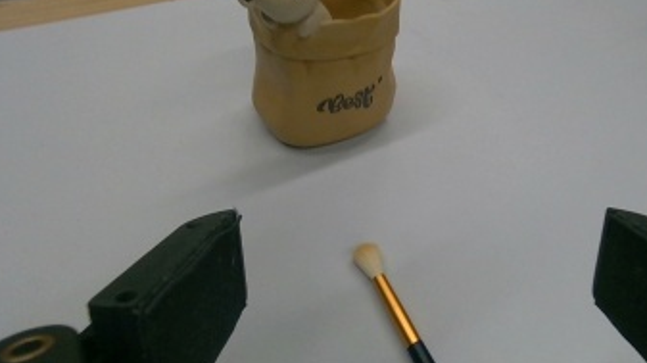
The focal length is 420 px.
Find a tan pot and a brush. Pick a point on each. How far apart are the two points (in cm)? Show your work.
Tan pot: pixel (329, 62), depth ≈ 20.8 cm
Brush: pixel (406, 333), depth ≈ 18.1 cm
Offset in the image plane ≈ 13.2 cm
Depth offset = 20.8 − 18.1 = 2.7 cm
Straight-line distance = √(offset in the image plane² + depth offset²) = √(13.2² + 2.7²) = 13.5 cm
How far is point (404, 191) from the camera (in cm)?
23.4
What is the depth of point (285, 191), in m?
0.229
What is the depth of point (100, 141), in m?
0.244
